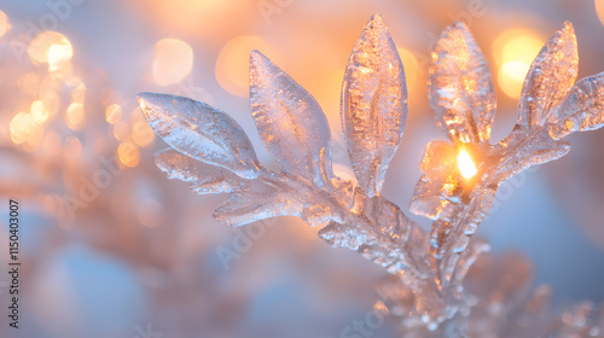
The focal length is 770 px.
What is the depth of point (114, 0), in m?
0.182
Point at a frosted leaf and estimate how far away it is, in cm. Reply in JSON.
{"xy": [372, 104], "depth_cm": 13.2}
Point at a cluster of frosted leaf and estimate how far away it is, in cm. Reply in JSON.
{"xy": [307, 159], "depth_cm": 13.4}
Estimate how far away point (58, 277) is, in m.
0.194
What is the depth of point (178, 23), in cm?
18.6
